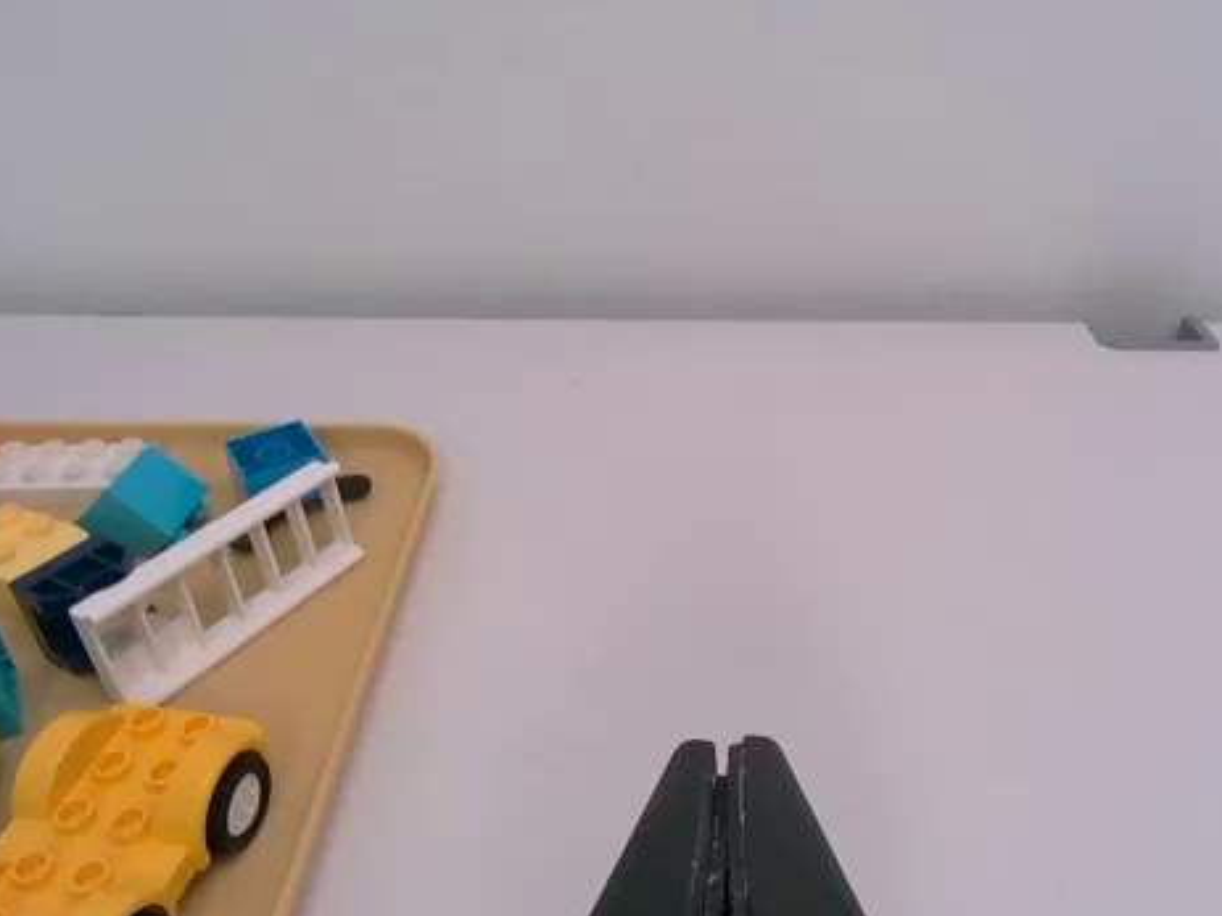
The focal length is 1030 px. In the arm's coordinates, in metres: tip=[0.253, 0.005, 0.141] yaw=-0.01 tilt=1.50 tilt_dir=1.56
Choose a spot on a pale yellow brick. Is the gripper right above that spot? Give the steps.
Pale yellow brick: pixel (11, 550)
Where the gripper would land: below the image
Offset right in the image ≈ -0.248 m
Offset up in the image ≈ 0.226 m
Image right, in the arm's axes = (cos(yaw), sin(yaw)) = (cos(-0.01), sin(-0.01)) = (1.000, -0.010)
Image up, in the arm's axes = (-sin(yaw), cos(yaw)) = (0.010, 1.000)
Move = offset right × image right + offset up × image up = -0.248 × (1.000, -0.010) + 0.226 × (0.010, 1.000) = (-0.246, 0.228) m
Target = tip + move = (0.253, 0.005) + (-0.246, 0.228) = (0.007, 0.233) m
Length of the move = √((-0.246)² + 0.228²) = 0.335 m
Lined up (within 0.02 m)? 0.335 ≥ 0.02, so no
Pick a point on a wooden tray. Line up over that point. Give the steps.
Wooden tray: pixel (352, 695)
Where the gripper would land: below the image
Offset right in the image ≈ -0.116 m
Offset up in the image ≈ 0.176 m
Image right, in the arm's axes = (cos(yaw), sin(yaw)) = (cos(-0.01), sin(-0.01)) = (1.000, -0.010)
Image up, in the arm's axes = (-sin(yaw), cos(yaw)) = (0.010, 1.000)
Move = offset right × image right + offset up × image up = -0.116 × (1.000, -0.010) + 0.176 × (0.010, 1.000) = (-0.114, 0.177) m
Target = tip + move = (0.253, 0.005) + (-0.114, 0.177) = (0.139, 0.182) m
Length of the move = √((-0.114)² + 0.177²) = 0.211 m
Already lined up (within 0.02 m)? 0.211 ≥ 0.02, so no
